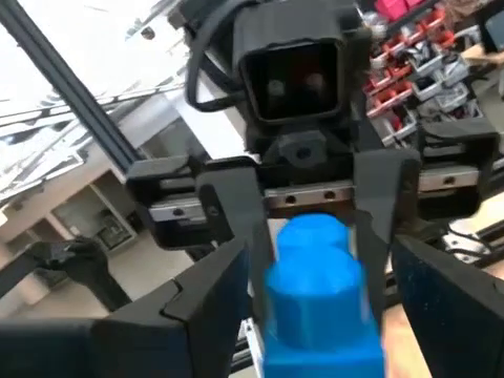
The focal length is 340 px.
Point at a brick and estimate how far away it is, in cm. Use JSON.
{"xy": [314, 277], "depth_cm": 8.9}
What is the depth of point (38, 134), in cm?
399.2
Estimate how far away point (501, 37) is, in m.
1.830
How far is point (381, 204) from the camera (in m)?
0.144
